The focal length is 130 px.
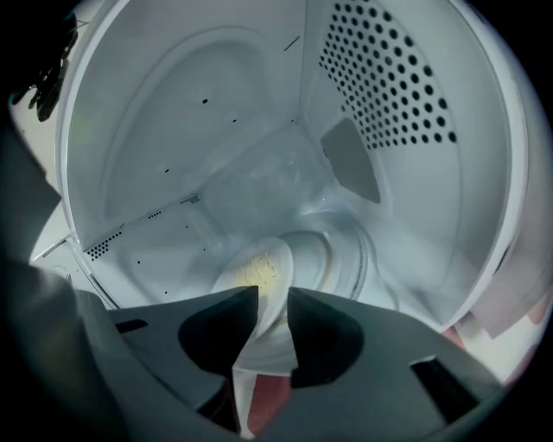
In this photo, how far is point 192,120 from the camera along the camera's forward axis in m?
0.10

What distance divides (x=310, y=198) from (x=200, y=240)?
9.93 inches

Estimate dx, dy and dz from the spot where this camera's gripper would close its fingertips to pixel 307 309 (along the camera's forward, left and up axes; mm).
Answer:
(-36, -26, -3)

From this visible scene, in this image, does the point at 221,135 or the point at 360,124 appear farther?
the point at 221,135

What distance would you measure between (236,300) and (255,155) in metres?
0.23

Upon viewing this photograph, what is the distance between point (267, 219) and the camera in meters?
0.29

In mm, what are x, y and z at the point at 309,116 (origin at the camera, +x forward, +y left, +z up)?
(135, -41, 128)

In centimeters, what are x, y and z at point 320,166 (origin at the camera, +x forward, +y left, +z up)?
(22.8, -8.3, 9.9)

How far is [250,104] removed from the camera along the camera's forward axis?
0.12 metres

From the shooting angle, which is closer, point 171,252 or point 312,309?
point 312,309

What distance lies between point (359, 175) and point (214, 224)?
0.30 metres

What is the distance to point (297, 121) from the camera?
0.19m

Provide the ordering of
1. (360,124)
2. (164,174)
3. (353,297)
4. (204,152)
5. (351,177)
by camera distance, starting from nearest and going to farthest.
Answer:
(360,124) < (353,297) < (351,177) < (164,174) < (204,152)

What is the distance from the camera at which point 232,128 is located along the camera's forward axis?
14.8cm

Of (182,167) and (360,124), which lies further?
(182,167)

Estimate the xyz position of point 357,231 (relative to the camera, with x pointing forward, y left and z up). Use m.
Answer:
(0.138, -0.094, -0.015)

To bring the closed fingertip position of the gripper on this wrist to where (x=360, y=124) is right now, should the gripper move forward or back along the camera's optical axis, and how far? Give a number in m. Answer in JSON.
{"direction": "back", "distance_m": 0.047}

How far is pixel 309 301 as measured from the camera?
0.08 meters

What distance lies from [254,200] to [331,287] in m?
0.22

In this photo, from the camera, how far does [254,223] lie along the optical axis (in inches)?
11.58

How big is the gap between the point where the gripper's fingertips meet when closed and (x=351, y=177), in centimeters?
12.7

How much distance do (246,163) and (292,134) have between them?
102mm

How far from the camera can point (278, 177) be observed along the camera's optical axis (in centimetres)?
24.7

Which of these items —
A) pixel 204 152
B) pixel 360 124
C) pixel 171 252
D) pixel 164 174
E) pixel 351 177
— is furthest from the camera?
pixel 171 252

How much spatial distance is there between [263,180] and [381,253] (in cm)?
22.4

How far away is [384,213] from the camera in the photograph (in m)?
0.08

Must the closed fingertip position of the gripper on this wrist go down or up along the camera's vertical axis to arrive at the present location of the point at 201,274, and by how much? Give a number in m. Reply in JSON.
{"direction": "down", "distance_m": 0.057}
